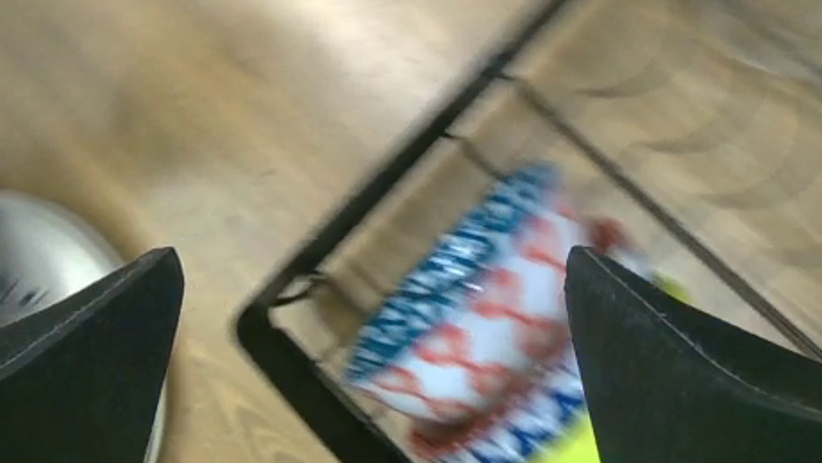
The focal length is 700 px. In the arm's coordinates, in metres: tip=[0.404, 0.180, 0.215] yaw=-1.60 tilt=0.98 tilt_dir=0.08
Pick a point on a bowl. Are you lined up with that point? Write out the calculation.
Bowl: pixel (472, 315)
Spot straight below the gripper: (452, 252)
Error right in the picture ≈ 0.017 m
Error up in the picture ≈ -0.019 m
Picture right, in the arm's axes = (cos(yaw), sin(yaw)) = (cos(-1.60), sin(-1.60)) = (-0.029, -1.000)
Picture up, in the arm's axes = (-sin(yaw), cos(yaw)) = (1.000, -0.029)
Move = error right · picture right + error up · picture up = 0.017 · (-0.029, -1.000) + (-0.019) · (1.000, -0.029) = (-0.019, -0.016) m
New position = tip + move = (0.404, 0.180) + (-0.019, -0.016) = (0.385, 0.164) m
Length of the move = √((-0.019)² + (-0.016)²) = 0.025 m
Lined up (within 0.02 m)? 0.025 ≥ 0.02, so no
